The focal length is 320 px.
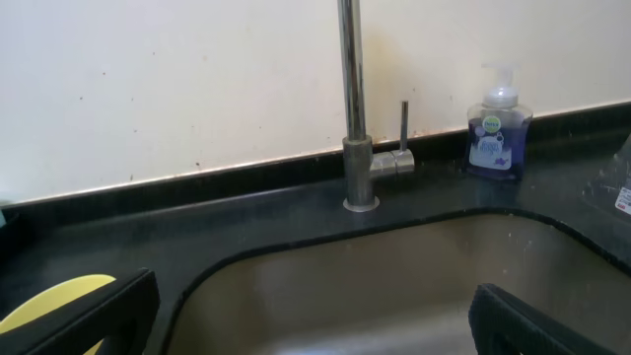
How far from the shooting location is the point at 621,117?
0.54 meters

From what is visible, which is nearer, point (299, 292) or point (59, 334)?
point (59, 334)

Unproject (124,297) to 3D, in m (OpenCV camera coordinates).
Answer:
(-0.048, 0.030, 0.081)

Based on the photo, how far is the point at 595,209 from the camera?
1.245 feet

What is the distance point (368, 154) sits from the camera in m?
0.41

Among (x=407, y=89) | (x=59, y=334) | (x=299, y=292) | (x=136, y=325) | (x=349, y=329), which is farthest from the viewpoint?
(x=407, y=89)

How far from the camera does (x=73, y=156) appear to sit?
1.526 feet

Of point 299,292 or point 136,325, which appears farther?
point 299,292

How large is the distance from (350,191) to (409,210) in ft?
0.27

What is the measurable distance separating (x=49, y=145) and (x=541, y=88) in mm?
764

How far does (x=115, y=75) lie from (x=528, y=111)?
22.73 inches

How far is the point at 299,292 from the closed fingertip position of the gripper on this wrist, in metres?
0.35

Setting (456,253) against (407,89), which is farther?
(407,89)

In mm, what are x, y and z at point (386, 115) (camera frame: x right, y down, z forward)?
(116, -103, 513)

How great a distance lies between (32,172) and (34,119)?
0.08m

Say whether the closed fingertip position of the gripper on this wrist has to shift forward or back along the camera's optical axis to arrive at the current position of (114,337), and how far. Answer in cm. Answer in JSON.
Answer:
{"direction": "back", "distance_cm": 2.1}

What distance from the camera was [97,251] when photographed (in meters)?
0.42

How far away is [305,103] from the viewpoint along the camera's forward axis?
19.17 inches

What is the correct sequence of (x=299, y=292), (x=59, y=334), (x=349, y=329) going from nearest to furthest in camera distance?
(x=59, y=334)
(x=299, y=292)
(x=349, y=329)

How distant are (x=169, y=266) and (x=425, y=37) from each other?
469 millimetres

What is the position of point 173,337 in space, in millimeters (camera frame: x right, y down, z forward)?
(-132, 147, 301)

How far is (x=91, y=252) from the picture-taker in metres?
0.42

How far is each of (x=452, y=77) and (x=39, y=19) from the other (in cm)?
56.9

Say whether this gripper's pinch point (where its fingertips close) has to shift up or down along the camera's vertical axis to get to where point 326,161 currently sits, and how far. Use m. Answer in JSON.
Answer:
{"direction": "up", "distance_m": 0.061}

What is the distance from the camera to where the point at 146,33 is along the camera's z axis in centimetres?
42.2

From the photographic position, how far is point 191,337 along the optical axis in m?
0.33

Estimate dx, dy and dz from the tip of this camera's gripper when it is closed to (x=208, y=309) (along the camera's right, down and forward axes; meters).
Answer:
(-0.120, 0.115, 0.266)
